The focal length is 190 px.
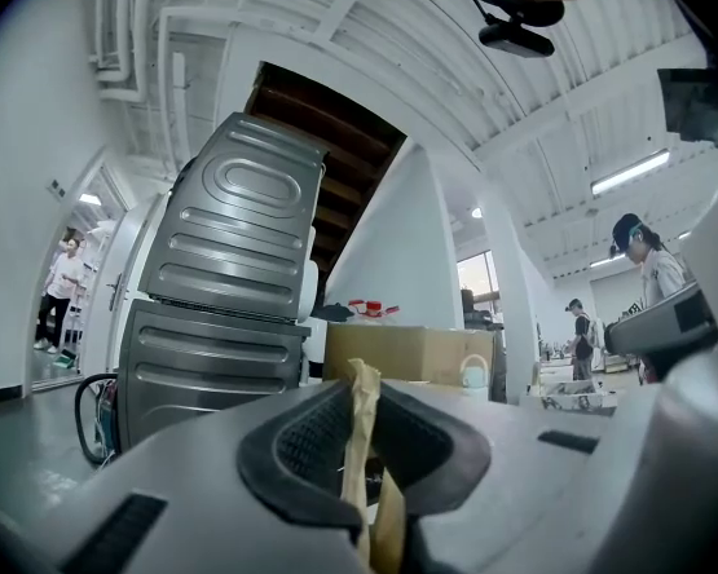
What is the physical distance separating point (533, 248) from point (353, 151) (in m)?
3.760

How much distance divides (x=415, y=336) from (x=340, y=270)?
1.869 metres

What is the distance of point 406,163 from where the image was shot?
1.605 meters

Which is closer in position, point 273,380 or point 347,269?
point 273,380

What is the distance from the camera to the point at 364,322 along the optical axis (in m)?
0.750

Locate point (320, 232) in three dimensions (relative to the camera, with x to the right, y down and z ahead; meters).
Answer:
(-0.406, -0.577, 1.985)

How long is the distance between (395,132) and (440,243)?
114.1 centimetres

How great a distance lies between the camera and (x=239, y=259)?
0.520 meters

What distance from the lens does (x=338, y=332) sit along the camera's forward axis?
0.844 meters

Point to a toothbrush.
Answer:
[364,459]

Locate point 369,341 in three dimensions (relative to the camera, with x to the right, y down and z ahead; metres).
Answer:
(0.036, 0.190, 0.656)

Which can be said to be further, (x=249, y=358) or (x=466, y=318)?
(x=466, y=318)

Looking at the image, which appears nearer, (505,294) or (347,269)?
(505,294)

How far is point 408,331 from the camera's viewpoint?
1.767 feet

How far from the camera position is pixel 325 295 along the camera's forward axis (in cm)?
256.8

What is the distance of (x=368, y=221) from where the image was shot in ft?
6.578

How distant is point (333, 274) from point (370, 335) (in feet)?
5.874

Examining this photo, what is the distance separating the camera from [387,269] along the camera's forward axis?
1572mm
